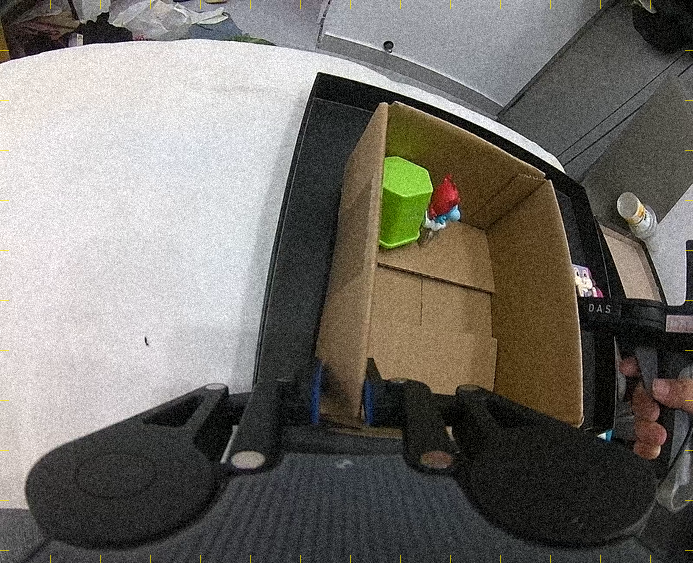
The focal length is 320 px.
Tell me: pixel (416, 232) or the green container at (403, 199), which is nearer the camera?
The green container at (403, 199).

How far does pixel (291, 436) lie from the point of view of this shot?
19.7 centimeters.

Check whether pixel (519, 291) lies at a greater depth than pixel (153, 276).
Yep.

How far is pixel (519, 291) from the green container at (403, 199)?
12.8 centimeters.

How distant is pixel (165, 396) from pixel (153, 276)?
8.5 centimeters.

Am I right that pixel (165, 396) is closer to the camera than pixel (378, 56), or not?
Yep.

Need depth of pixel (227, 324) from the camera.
21.1 centimeters.

